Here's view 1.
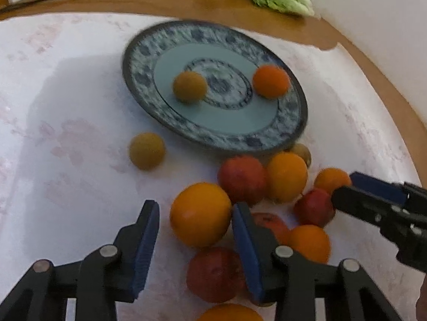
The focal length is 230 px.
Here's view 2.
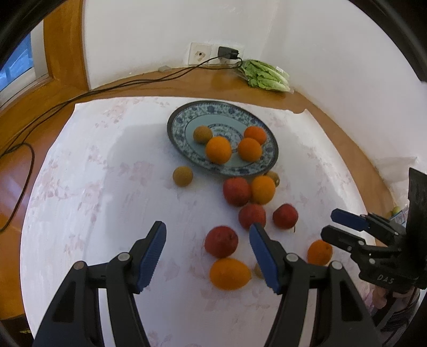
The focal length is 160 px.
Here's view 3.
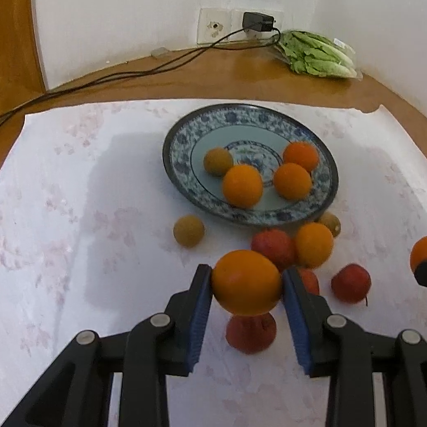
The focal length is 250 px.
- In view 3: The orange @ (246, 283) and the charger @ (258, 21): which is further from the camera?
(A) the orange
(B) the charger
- (B) the charger
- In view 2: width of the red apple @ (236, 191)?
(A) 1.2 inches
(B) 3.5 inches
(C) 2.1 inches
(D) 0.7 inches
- (A) 1.2 inches
